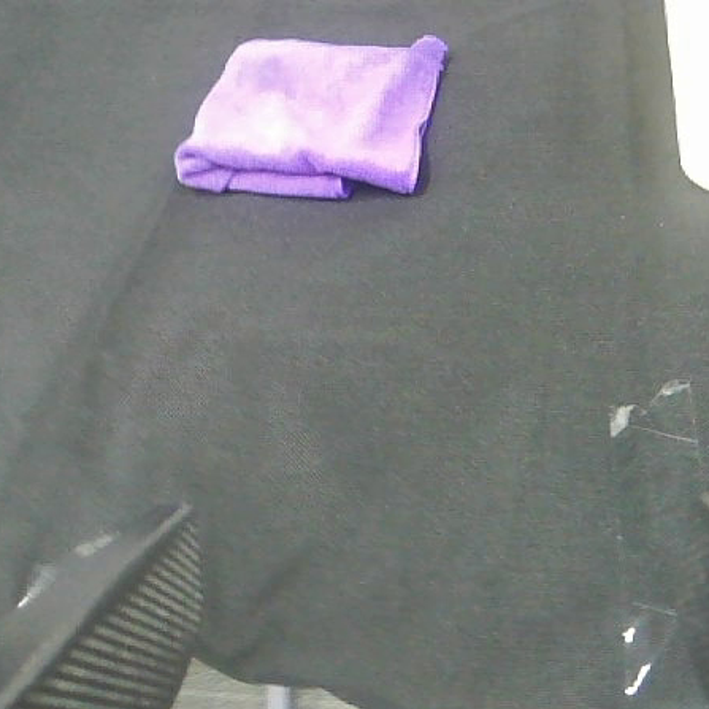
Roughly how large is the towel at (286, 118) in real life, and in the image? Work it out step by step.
True size ≈ 16.9 cm
Edges: (196, 121), (429, 115)
Size in the image = √((429 - 196)² + (121 - 115)²) = 233 px
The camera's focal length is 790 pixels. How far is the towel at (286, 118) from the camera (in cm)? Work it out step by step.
Depth = focal length · true size / size in the image = 790 · 16.9 / 233 = 57.3 cm
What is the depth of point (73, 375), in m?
0.469
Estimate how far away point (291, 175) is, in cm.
54.8
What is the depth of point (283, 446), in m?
0.429
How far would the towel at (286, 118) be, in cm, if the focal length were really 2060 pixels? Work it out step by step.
Depth = focal length · true size / size in the image = 2060 · 16.9 / 233 = 149.4 cm
